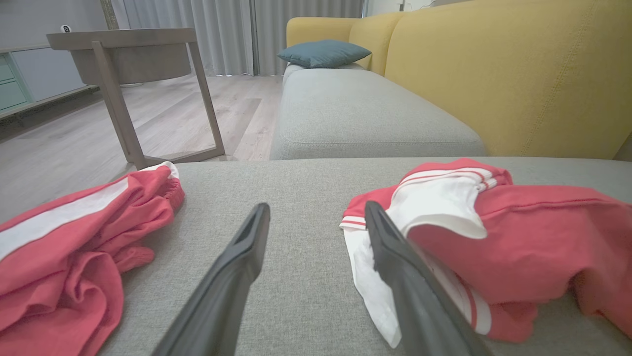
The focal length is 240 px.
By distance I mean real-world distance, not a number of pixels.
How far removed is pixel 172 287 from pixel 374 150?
499 millimetres

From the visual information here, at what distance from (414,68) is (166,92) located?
2.45 m

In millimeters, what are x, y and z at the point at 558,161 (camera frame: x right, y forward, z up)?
(442, 421, 48)

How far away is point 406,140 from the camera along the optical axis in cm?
59.5

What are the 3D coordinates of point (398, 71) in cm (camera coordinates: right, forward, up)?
(44.2, 127.6, 62.5)

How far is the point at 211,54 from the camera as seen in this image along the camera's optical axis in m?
3.28

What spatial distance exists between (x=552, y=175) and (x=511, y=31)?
45.5 centimetres

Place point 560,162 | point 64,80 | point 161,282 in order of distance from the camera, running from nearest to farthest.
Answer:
point 161,282 < point 560,162 < point 64,80

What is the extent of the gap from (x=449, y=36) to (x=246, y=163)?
0.89 m

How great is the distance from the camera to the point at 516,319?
161 millimetres

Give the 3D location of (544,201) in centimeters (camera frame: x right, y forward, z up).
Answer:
(13.7, 13.9, -0.8)

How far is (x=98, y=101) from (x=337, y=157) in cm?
269.6

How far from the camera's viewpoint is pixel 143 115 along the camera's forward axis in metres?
1.82

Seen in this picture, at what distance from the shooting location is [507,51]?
0.60 meters

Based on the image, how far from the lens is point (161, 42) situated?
29.22 inches

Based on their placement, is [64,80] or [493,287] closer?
[493,287]

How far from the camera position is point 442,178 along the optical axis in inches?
5.88

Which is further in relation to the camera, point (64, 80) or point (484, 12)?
point (64, 80)

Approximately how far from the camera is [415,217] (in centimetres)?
12.1

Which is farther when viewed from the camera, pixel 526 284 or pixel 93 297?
pixel 93 297

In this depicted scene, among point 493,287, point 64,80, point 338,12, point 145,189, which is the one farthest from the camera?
point 338,12

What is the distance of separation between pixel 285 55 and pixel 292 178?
1621 mm

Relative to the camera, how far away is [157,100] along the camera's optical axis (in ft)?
7.25
